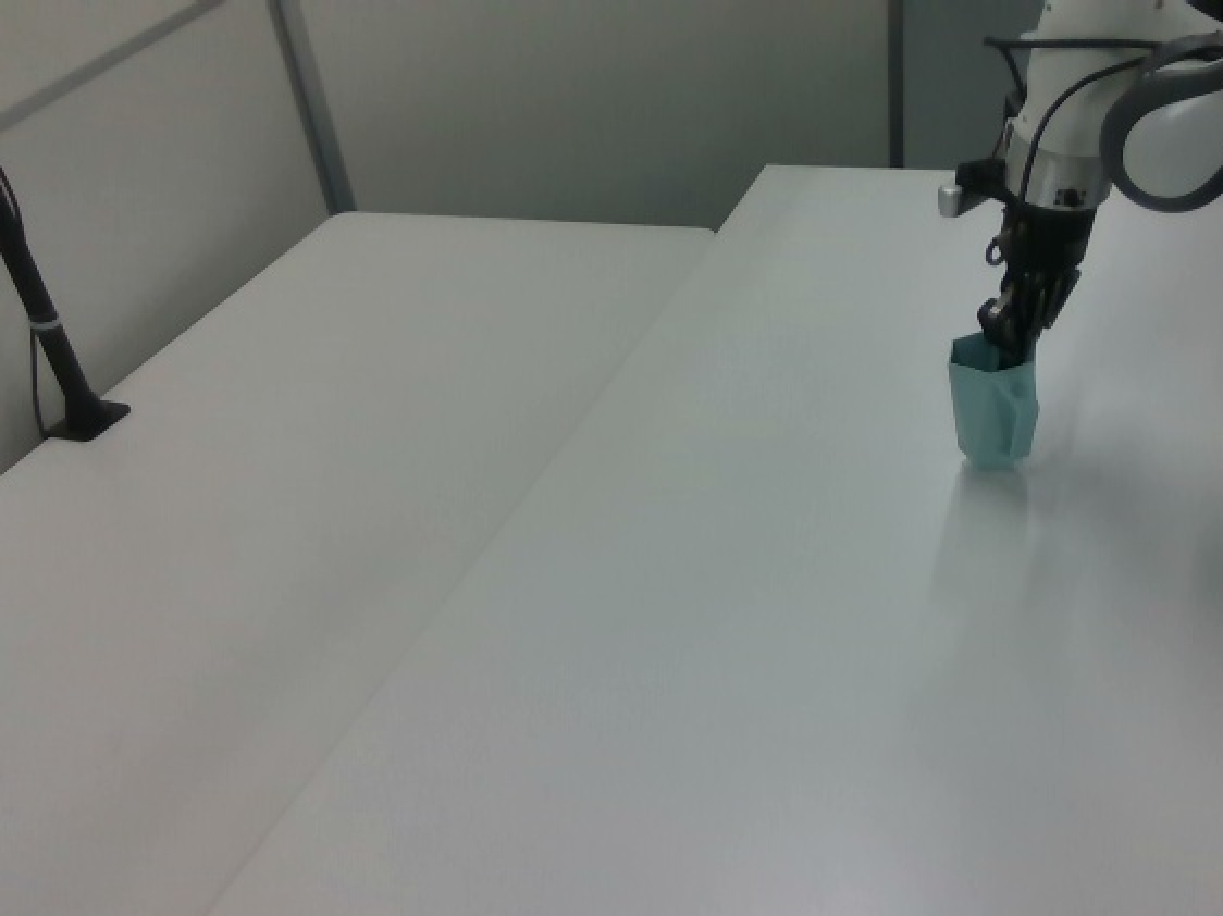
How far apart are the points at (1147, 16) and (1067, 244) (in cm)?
19.3
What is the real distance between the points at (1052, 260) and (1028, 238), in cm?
2.8
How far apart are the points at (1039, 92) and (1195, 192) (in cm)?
16.3
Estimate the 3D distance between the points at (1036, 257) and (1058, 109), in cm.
13.1
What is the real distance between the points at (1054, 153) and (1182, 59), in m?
0.125
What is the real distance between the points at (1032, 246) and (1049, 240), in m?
0.016
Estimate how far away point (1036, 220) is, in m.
1.105
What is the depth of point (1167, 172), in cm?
94.2
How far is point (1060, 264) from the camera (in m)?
1.127
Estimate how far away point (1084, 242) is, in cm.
112.8
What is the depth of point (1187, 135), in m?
0.925
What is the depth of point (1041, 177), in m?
1.075
